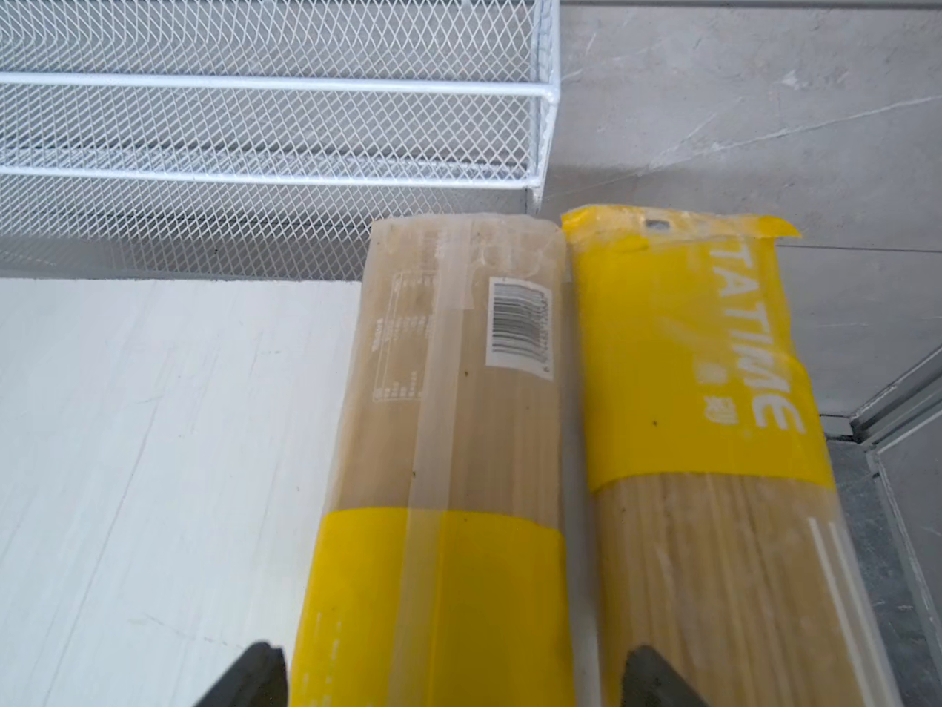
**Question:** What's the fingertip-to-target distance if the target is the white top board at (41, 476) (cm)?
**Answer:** Around 18.3 centimetres

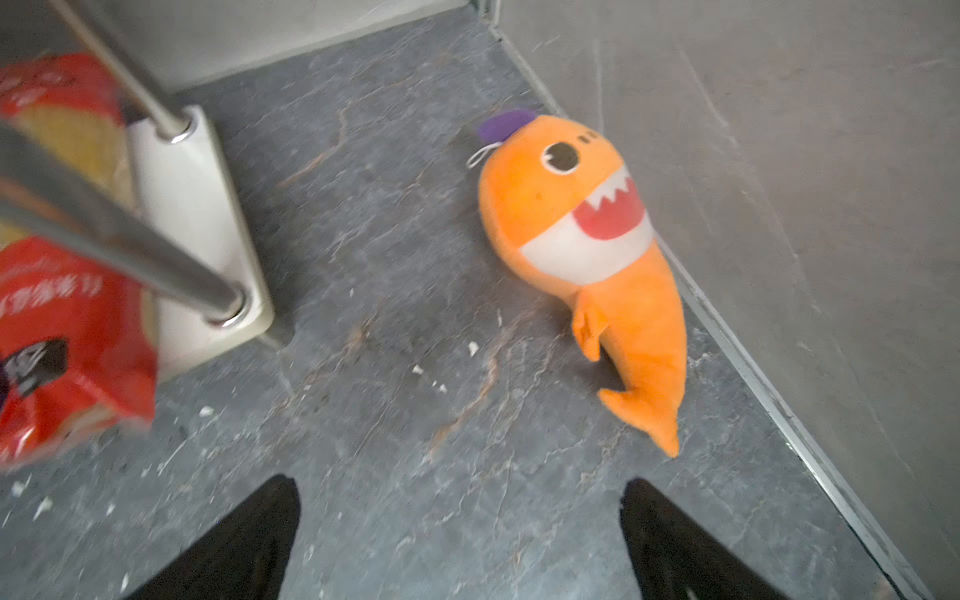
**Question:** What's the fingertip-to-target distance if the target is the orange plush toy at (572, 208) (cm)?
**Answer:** Around 17.1 centimetres

